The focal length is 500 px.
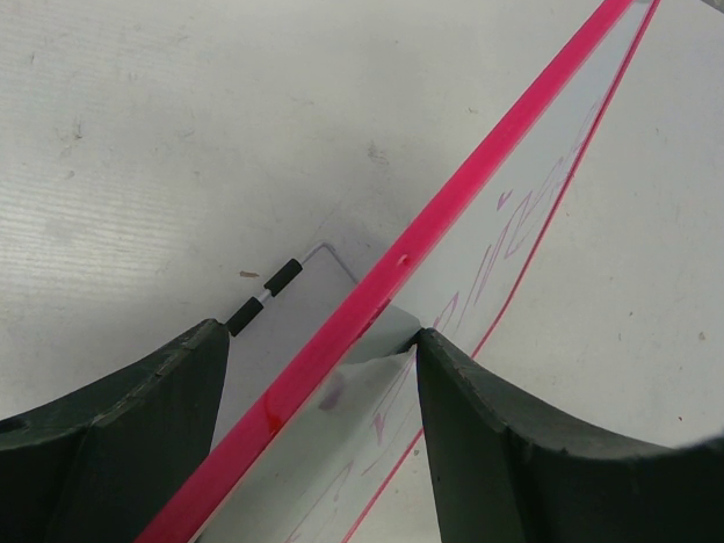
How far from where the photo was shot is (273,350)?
32.3 cm

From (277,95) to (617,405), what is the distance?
0.429 metres

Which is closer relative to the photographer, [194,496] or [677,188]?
[194,496]

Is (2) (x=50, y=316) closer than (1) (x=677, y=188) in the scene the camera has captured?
Yes

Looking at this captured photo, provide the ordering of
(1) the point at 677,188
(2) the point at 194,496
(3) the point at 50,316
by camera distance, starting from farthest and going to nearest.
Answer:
1. (1) the point at 677,188
2. (3) the point at 50,316
3. (2) the point at 194,496

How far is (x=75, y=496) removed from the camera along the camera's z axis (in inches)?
2.60

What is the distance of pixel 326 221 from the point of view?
345 millimetres

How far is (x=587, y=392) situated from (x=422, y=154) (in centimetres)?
27.6

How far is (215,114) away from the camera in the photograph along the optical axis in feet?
1.017

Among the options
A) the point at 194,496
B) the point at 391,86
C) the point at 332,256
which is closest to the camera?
the point at 194,496

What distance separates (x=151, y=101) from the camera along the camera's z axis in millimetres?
291

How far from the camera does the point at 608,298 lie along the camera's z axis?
0.497 metres

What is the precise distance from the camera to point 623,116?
0.517 m

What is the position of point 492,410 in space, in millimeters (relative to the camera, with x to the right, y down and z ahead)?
(22, 23, 85)

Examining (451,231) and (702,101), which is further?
(702,101)

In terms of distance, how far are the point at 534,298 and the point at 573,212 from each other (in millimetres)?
95

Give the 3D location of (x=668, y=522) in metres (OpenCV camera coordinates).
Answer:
(0.025, 0.021, 0.042)

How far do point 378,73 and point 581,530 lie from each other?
14.22 inches

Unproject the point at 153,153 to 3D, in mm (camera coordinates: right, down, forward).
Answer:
(-123, -70, 291)

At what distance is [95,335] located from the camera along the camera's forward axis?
0.890 feet

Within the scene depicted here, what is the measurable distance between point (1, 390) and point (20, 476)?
24.7 centimetres

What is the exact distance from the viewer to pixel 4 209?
0.827 feet

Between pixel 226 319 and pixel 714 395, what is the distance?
0.574m
